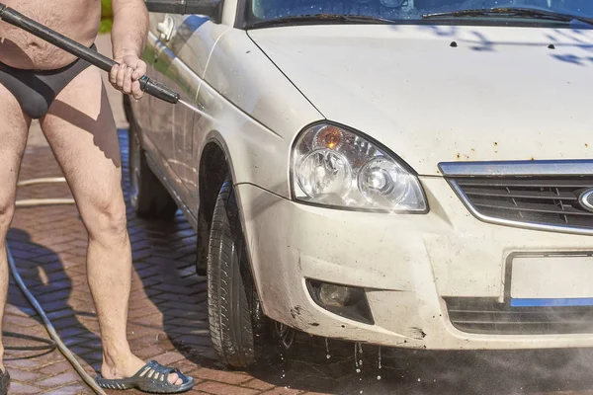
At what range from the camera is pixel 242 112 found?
8484 millimetres

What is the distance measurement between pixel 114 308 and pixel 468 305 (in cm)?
170

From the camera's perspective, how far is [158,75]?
38.0 feet

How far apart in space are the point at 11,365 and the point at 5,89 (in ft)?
5.45

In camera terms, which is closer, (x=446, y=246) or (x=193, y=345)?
(x=446, y=246)

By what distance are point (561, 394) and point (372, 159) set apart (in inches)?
56.7

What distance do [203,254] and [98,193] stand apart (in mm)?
1271

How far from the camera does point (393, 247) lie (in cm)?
741

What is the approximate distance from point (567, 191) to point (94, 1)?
1.82 m

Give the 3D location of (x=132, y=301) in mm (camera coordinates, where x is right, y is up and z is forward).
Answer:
(-777, -495, 11391)

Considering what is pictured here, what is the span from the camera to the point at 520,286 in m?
7.50

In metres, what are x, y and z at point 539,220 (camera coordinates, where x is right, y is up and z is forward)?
(0.76, -0.07, 7.55)

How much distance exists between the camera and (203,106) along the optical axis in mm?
9430

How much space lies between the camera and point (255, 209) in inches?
316

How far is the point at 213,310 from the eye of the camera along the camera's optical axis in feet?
28.7

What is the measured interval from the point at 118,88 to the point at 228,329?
125 centimetres

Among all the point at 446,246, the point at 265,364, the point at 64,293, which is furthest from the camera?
the point at 64,293

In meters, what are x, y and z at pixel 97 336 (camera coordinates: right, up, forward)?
(-0.85, -0.59, 10.27)

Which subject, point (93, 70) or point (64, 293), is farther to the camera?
point (64, 293)

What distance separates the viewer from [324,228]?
7508 mm

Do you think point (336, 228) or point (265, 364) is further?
point (265, 364)

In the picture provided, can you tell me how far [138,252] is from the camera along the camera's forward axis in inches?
527

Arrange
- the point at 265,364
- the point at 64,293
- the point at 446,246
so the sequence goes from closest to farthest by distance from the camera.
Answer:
1. the point at 446,246
2. the point at 265,364
3. the point at 64,293
